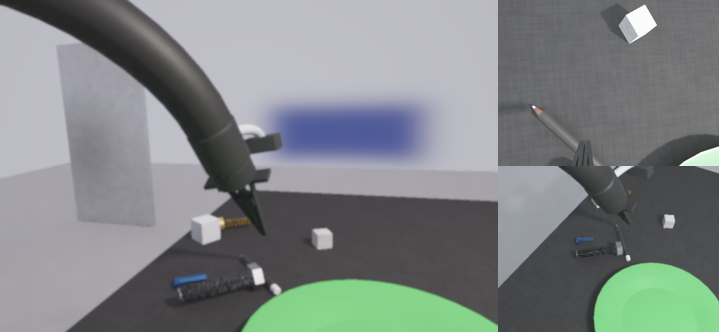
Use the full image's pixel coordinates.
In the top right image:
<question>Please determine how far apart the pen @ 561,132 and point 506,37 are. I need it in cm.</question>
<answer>11.6 cm</answer>
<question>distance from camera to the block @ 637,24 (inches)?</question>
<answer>About 6.4 in.</answer>
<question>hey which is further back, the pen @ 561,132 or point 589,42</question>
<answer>It would be point 589,42.</answer>
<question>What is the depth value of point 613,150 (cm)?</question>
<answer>Its depth is about 17.2 cm.</answer>
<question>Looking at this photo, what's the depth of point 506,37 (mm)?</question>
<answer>Point 506,37 sits about 152 mm away.</answer>
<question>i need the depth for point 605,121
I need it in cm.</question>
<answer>I'd say 17.2 cm.</answer>
